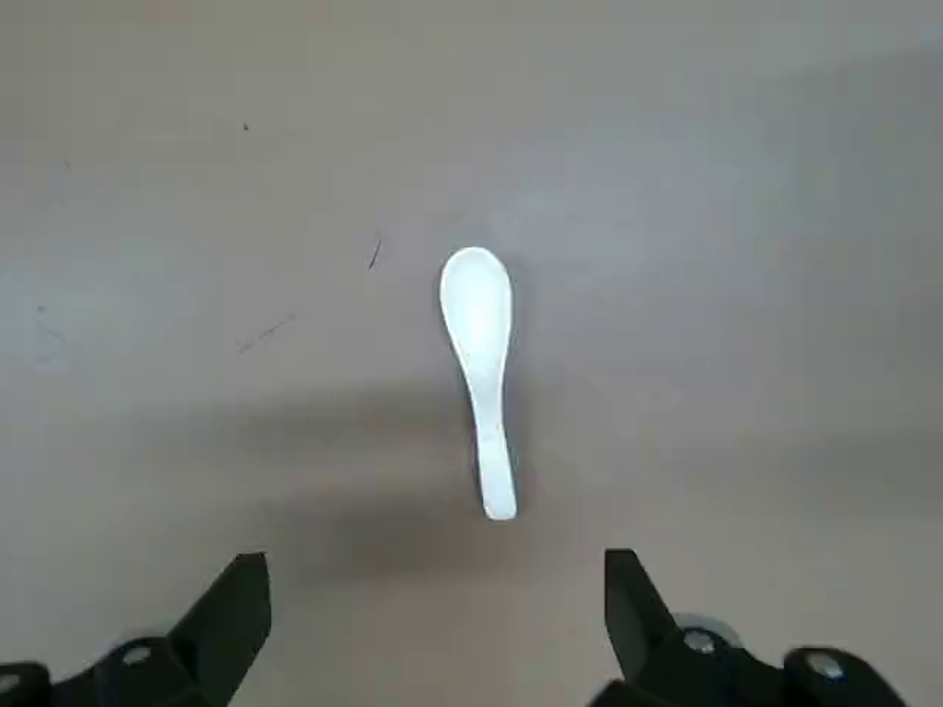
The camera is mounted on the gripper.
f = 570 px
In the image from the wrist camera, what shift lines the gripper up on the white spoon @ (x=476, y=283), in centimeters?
1 centimeter to the right, 8 centimeters up
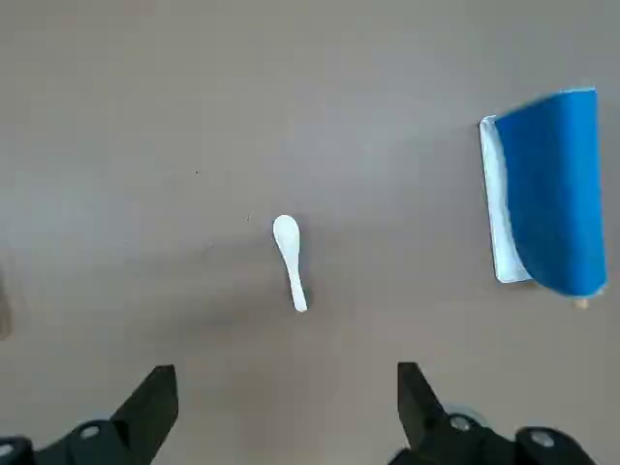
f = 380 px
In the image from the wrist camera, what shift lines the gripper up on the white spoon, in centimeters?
3 centimeters to the left, 2 centimeters up
